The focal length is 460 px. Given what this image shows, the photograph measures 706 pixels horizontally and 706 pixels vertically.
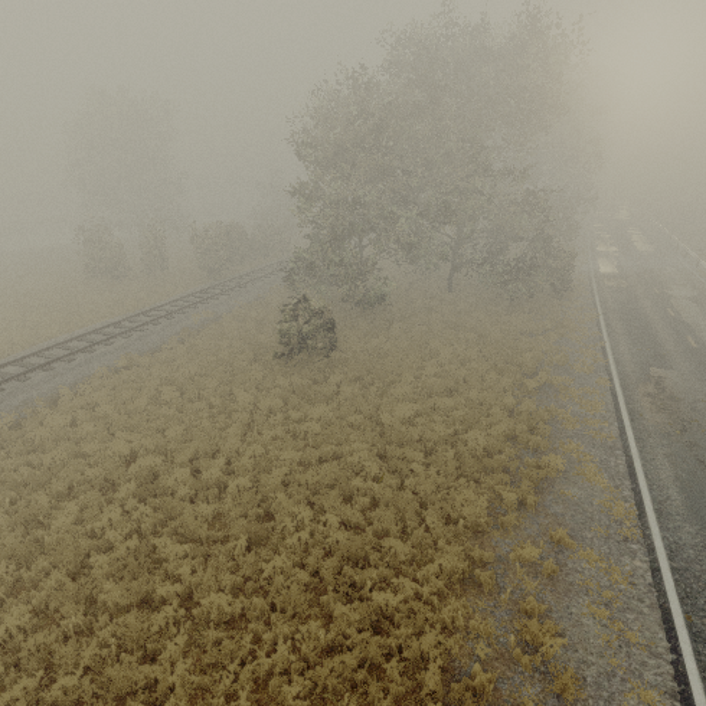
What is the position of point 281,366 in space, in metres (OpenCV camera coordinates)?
(-3.09, 0.61, 19.97)

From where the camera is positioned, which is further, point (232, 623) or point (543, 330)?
point (543, 330)

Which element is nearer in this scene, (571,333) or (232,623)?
(232,623)

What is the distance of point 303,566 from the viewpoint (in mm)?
10281

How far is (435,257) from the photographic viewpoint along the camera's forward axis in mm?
26038

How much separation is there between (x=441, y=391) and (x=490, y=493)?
5584mm

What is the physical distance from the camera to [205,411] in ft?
53.8

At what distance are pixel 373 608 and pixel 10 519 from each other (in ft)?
30.2

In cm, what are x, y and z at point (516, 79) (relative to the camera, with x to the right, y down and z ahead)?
(852, -1419, 2442)

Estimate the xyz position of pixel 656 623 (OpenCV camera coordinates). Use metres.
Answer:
(5.80, 5.17, 8.70)

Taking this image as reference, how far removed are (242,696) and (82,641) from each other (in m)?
3.58

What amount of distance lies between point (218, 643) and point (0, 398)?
13.6m

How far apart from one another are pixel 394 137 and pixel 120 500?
65.5 ft

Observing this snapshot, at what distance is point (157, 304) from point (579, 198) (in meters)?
34.7

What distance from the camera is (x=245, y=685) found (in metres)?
7.66

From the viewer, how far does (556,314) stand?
26.1 meters

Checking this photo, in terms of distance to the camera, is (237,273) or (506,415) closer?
(506,415)

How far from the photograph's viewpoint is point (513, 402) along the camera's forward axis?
53.9ft

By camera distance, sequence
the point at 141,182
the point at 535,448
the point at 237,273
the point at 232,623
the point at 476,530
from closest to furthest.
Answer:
the point at 232,623 < the point at 476,530 < the point at 535,448 < the point at 237,273 < the point at 141,182

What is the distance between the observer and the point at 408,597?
9399 mm

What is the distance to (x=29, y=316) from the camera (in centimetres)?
2580

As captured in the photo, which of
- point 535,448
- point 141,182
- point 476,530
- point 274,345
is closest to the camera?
point 476,530
